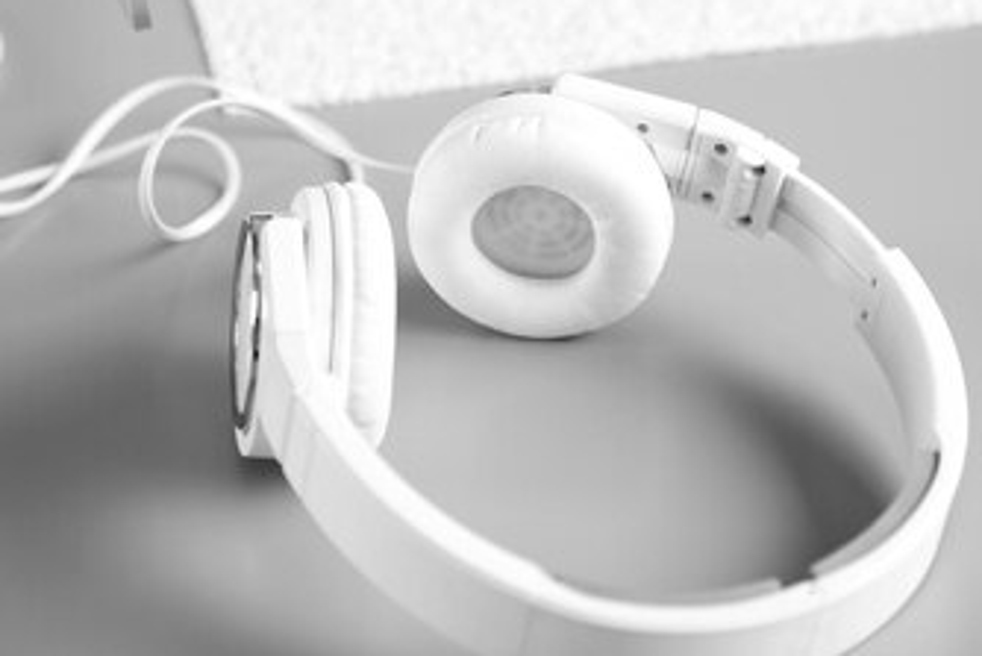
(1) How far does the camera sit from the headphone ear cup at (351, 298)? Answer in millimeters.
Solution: It's about 1053 mm away.
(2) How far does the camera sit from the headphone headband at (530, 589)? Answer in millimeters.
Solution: It's about 991 mm away.
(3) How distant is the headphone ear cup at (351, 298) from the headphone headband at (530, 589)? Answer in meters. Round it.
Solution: Roughly 0.11 m.
